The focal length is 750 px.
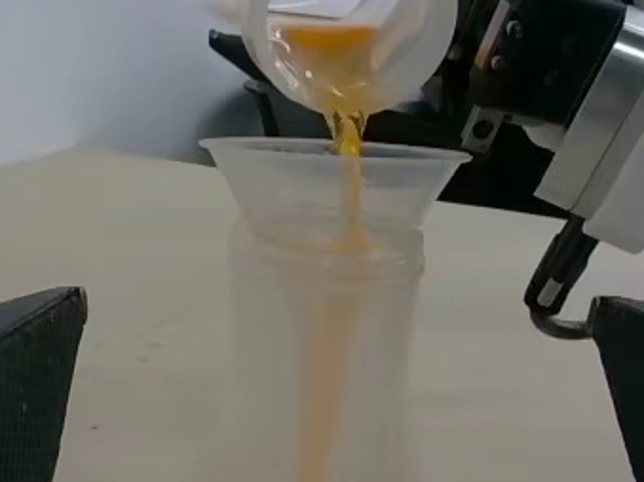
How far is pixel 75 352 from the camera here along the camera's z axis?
0.097 metres

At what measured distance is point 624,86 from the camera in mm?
174

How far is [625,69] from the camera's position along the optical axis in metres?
0.173

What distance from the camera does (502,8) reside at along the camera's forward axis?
0.191 metres

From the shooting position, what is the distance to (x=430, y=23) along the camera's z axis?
0.616ft

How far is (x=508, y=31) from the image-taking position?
0.604 feet

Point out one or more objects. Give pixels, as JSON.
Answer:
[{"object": "small clear funnel", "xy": [335, 173]}, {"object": "orange liquid", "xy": [340, 126]}]

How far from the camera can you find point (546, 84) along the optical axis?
0.187 m

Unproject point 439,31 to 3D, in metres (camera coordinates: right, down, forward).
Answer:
(0.029, -0.052, 0.188)

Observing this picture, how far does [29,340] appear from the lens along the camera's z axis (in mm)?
79
